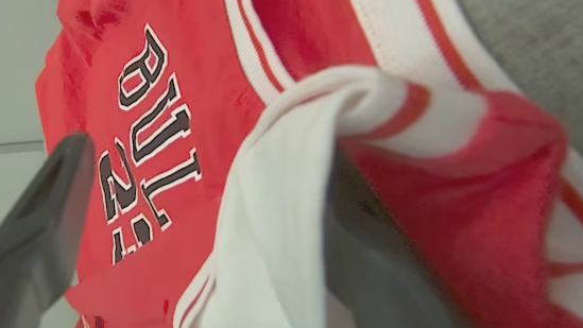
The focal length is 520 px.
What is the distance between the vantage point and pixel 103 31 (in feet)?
0.905

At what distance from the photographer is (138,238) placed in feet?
0.822

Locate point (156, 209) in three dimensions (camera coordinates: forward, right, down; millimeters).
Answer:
(226, -59, 21)

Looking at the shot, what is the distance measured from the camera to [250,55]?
0.148 meters

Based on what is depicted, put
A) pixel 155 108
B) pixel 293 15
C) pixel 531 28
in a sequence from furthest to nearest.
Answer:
pixel 155 108, pixel 293 15, pixel 531 28

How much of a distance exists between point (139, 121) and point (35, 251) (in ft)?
0.547

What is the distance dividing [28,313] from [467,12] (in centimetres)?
9.0

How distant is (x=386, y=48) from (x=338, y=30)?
0.016 metres

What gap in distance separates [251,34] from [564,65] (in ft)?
0.256

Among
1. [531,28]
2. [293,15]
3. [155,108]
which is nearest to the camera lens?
[531,28]

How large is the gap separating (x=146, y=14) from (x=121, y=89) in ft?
0.174

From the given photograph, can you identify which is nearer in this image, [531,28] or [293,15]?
[531,28]

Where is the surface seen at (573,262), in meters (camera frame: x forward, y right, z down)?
(0.096, 0.044, 0.015)

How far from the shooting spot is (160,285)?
23.6 cm

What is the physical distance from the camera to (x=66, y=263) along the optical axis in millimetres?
84

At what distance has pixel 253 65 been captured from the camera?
14.8 cm

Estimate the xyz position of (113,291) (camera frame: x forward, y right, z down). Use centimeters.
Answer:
(28.3, -9.7, 7.1)

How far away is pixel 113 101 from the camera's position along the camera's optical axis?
0.871 ft

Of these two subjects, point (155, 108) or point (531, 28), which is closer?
point (531, 28)

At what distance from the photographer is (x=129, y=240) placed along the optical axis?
0.857 feet

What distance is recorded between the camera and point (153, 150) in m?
0.220

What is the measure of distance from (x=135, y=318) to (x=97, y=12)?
16.1cm
